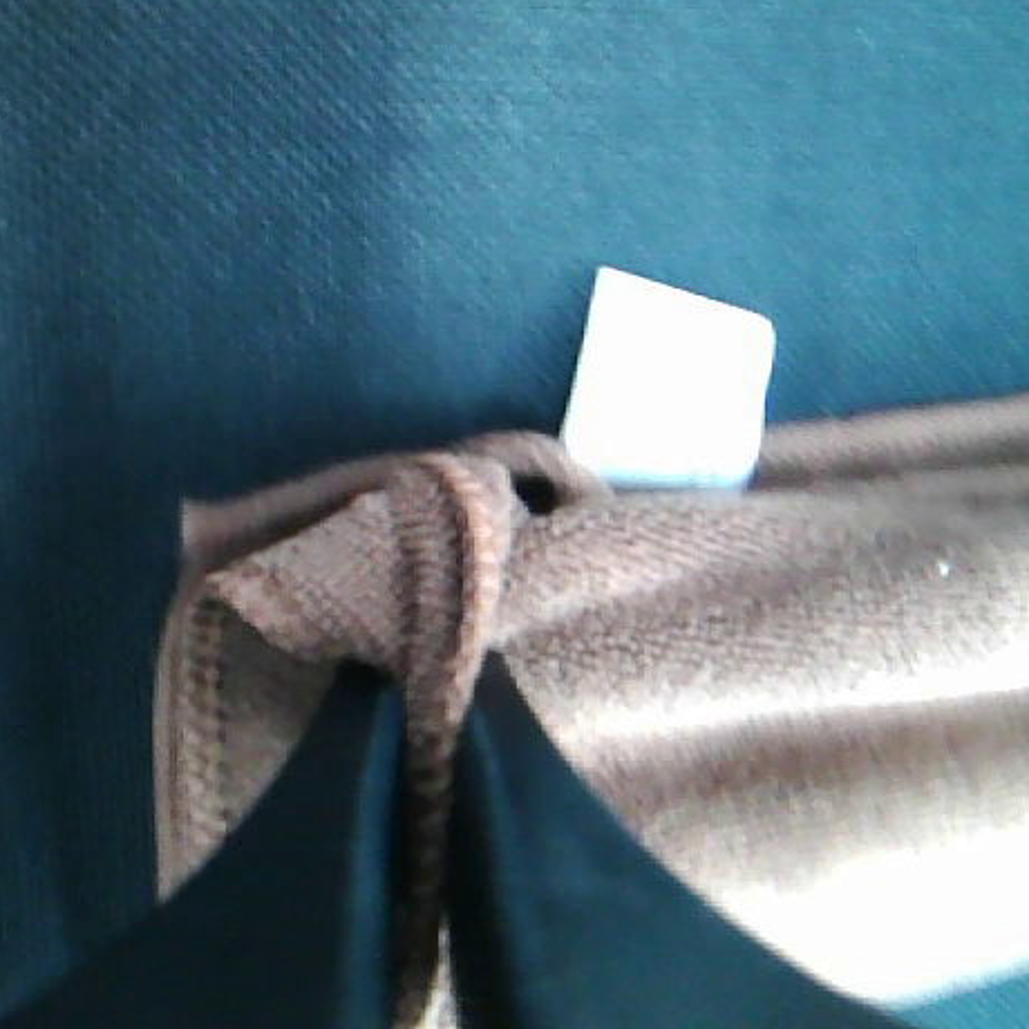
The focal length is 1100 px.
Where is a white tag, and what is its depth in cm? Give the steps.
Position in the image: (667, 381)
Edge pixels: (649, 485), (693, 293)
Apparent span = sqrt((693 - 649)**2 + (485 - 293)**2) = 197 px
Actual span ~ 2.7 cm
Depth = focal length * actual span / apparent span = 1100 * 2.7 / 197 = 15.1 cm
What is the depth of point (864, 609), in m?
0.148
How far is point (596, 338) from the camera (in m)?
0.151
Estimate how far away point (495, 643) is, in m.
0.135
